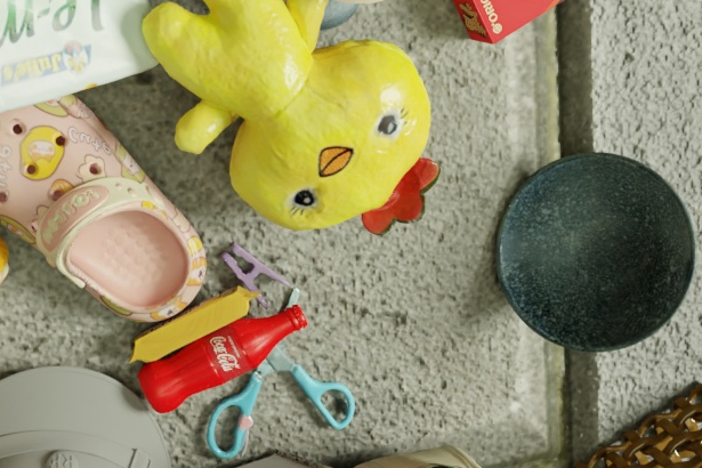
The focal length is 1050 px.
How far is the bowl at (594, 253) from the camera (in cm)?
73.4
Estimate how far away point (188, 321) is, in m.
0.694
